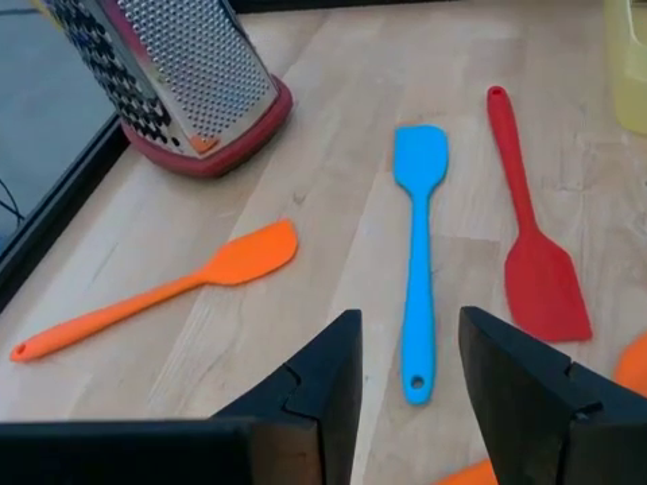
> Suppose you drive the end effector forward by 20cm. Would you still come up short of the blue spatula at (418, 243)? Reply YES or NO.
NO
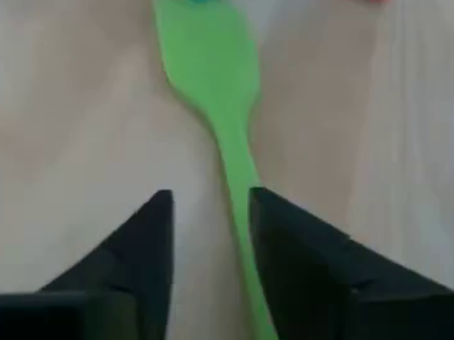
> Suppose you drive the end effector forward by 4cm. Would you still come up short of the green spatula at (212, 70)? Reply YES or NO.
YES
